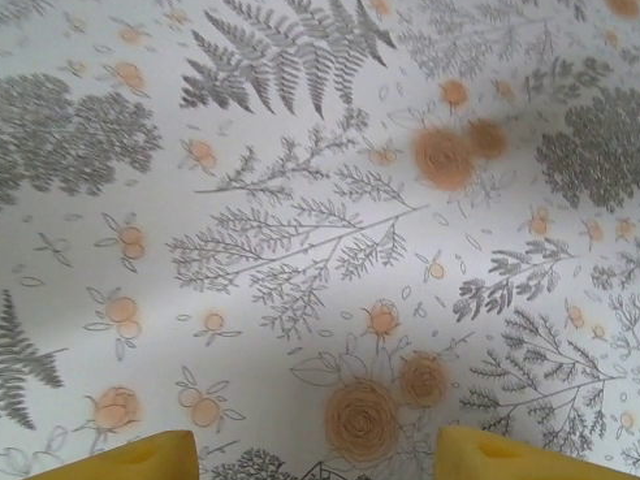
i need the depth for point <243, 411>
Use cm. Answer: Point <243, 411> sits about 23.3 cm away.
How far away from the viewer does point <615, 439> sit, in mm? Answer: 295 mm.
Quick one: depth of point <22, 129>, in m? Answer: I'd estimate 0.247 m.
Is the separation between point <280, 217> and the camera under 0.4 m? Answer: Yes
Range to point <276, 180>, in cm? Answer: Close to 28.4 cm.
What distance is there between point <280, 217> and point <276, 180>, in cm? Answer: That's roughly 2.3 cm.
